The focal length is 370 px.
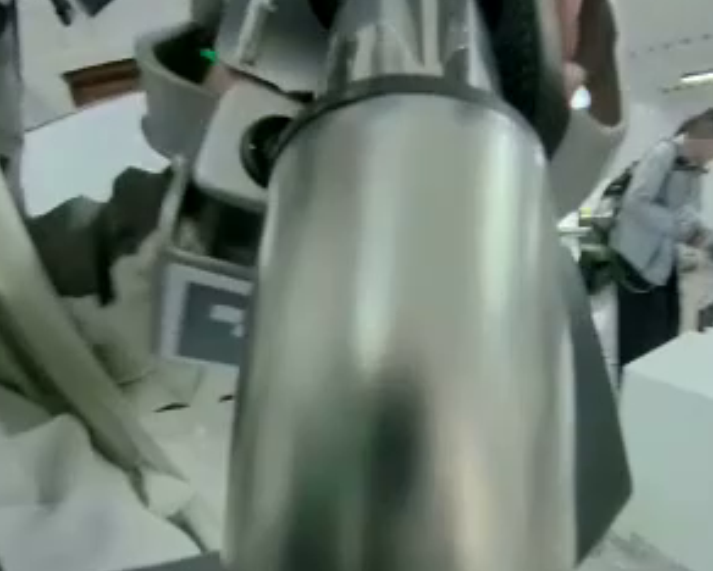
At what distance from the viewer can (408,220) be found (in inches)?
2.45

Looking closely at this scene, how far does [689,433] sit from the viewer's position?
0.650m

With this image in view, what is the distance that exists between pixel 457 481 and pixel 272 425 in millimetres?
33

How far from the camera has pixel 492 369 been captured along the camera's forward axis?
5.7 centimetres

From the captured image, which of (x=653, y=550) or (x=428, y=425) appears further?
(x=653, y=550)

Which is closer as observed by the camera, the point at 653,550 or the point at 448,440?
the point at 448,440

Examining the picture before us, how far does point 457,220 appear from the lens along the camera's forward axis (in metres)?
0.062

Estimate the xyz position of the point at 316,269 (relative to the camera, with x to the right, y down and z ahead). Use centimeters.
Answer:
(-0.7, -0.3, 6.5)

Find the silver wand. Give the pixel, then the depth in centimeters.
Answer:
[399,333], 5.8 centimeters

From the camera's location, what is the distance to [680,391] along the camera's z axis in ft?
2.218

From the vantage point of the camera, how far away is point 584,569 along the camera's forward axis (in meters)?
0.744

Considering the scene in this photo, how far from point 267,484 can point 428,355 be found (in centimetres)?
3.6

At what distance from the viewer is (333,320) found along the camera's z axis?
0.061m

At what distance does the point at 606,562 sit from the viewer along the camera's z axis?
2.420 feet

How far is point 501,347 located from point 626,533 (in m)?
1.352

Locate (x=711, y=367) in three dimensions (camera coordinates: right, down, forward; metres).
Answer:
(0.962, 0.192, 0.718)
